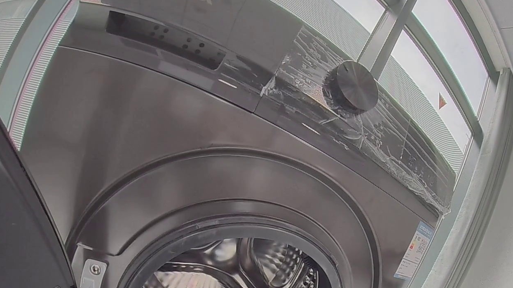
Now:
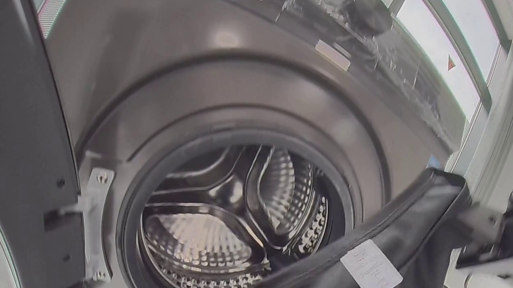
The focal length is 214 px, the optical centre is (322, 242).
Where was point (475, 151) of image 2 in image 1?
[468, 188]
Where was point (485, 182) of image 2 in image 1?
[480, 216]
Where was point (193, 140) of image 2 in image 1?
[179, 236]
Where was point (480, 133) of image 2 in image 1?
[472, 169]
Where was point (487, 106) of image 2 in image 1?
[478, 140]
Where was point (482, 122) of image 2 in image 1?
[474, 157]
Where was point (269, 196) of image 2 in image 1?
[263, 253]
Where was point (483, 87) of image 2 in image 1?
[474, 121]
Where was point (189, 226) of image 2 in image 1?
[184, 281]
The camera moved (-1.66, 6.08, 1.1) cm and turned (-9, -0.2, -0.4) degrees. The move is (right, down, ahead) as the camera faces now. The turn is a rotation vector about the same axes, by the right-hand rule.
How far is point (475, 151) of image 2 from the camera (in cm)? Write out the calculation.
Same point in image 1: (468, 188)
Lens distortion: too large to triangulate
Depth ≈ 161.2 cm
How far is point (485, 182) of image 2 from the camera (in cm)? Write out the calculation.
Same point in image 1: (480, 216)
Lens distortion: too large to triangulate
Depth ≈ 169.3 cm
